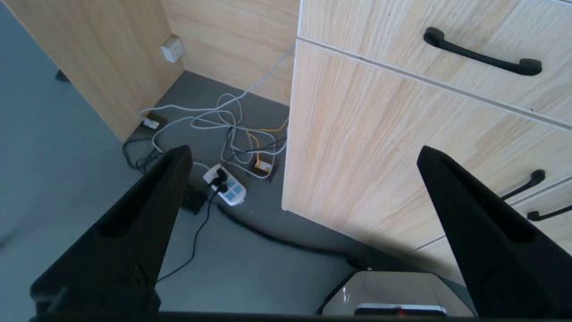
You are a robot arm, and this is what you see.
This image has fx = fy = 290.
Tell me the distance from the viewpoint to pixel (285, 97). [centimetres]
117.8 centimetres
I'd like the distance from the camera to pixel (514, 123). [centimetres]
40.4 centimetres
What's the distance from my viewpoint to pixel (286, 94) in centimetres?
116.0 centimetres
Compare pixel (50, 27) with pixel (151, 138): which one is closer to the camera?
Pixel (50, 27)
